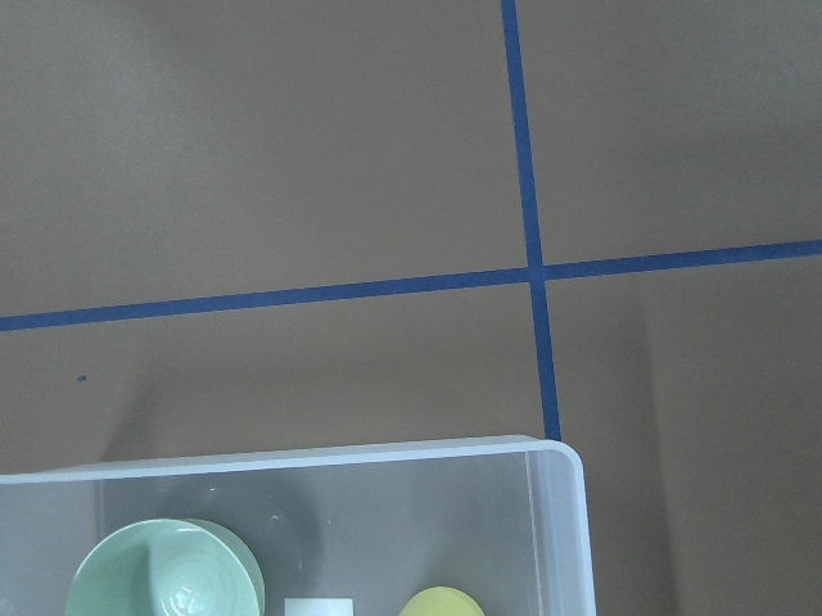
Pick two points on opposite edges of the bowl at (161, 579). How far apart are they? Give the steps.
Real size ≈ 10.5 cm
Edge pixels: (78, 567), (258, 567)
Size in pixels = 258 - 78 = 180 px
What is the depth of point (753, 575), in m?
0.370
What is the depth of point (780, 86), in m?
0.393
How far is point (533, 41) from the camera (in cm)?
41.0
